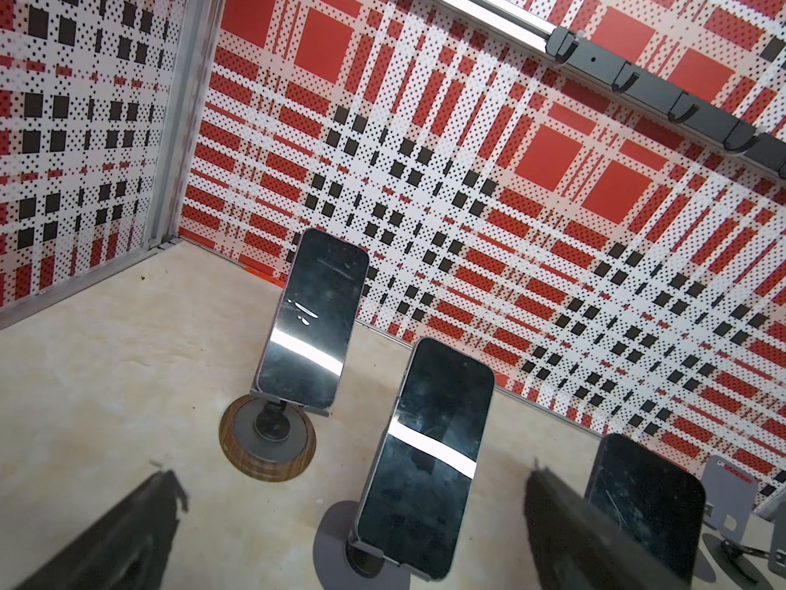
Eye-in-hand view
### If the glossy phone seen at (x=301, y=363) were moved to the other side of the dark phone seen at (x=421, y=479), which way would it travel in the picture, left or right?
right

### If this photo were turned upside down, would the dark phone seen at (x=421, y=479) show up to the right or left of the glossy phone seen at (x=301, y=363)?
left

